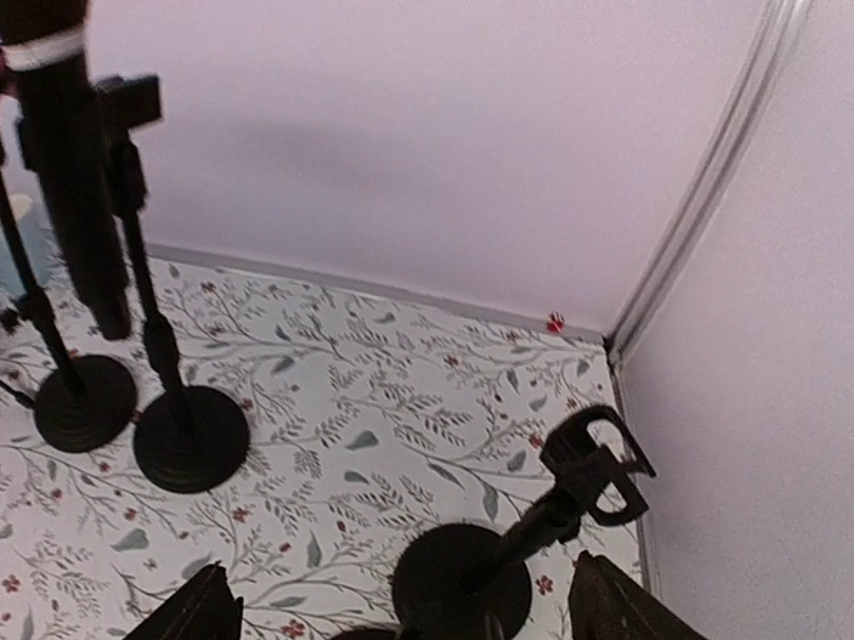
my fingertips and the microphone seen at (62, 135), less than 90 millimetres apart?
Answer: no
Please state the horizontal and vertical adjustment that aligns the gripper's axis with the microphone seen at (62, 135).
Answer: 142 millimetres to the left; 98 millimetres up
